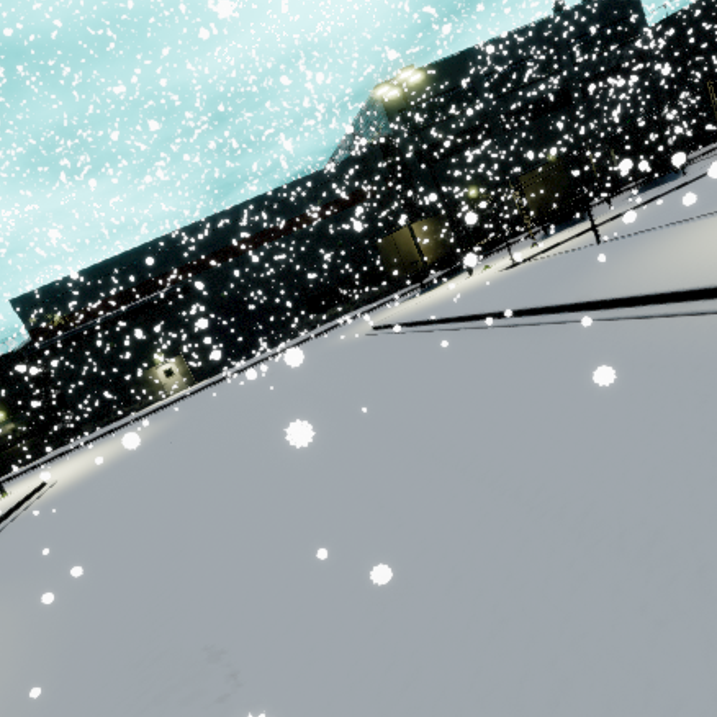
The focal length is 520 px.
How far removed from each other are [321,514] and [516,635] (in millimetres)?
3420

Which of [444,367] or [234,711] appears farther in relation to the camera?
[444,367]

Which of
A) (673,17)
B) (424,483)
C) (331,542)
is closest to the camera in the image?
(331,542)

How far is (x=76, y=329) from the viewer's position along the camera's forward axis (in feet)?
120

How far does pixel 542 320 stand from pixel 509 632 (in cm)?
897

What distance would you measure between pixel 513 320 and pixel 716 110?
7.15 m

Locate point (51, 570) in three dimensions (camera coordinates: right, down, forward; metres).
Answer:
(-5.50, 3.80, 8.72)

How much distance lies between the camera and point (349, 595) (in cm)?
435

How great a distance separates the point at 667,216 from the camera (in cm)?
1839

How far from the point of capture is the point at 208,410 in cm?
2215

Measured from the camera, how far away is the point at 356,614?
4.07 meters

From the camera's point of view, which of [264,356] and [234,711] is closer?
[234,711]

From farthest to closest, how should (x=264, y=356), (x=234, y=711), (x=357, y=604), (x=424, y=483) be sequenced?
1. (x=264, y=356)
2. (x=424, y=483)
3. (x=357, y=604)
4. (x=234, y=711)

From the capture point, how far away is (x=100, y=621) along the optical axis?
5.87 m

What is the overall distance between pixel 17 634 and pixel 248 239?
3697 centimetres

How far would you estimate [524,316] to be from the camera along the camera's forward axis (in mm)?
12524

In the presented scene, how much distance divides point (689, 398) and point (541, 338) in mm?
4938

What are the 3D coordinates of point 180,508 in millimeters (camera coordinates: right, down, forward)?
(-3270, 2762, 9189)

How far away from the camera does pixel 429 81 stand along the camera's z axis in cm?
4439

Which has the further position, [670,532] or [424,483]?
[424,483]

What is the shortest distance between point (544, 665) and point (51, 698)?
4.64m

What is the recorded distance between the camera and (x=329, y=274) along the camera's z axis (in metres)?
42.8

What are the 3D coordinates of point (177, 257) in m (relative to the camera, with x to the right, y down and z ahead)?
(-13.77, -7.44, 39.59)
